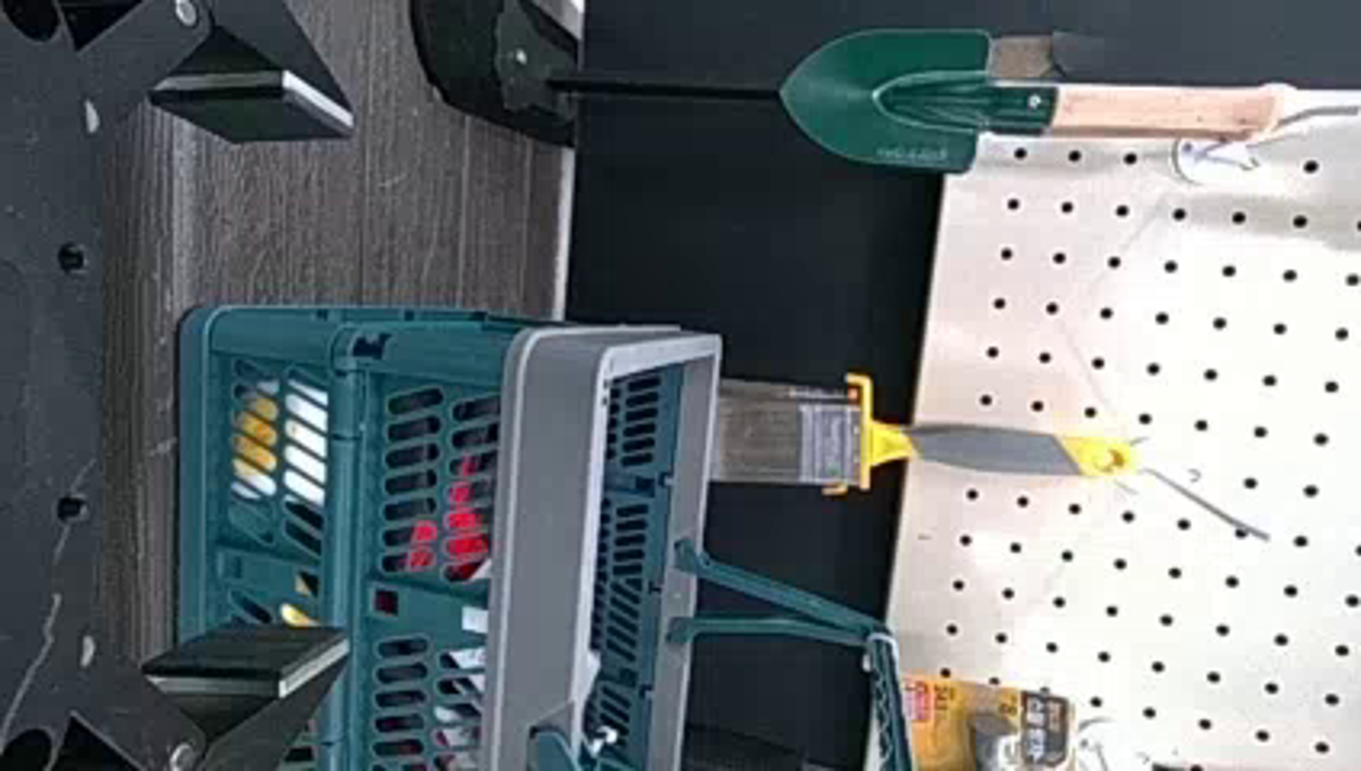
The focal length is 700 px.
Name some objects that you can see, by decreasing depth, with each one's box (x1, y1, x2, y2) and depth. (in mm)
white pegboard: [889, 122, 1361, 771]; 403 mm
black plastic object: [411, 0, 578, 145]; 401 mm
metal pegboard hook: [1172, 103, 1361, 186]; 386 mm
yellow packaged tool: [902, 678, 1075, 771]; 366 mm
green garden trowel: [552, 29, 1290, 173]; 335 mm
yellow item: [231, 395, 279, 479]; 247 mm
teal plastic basket: [180, 308, 680, 771]; 226 mm

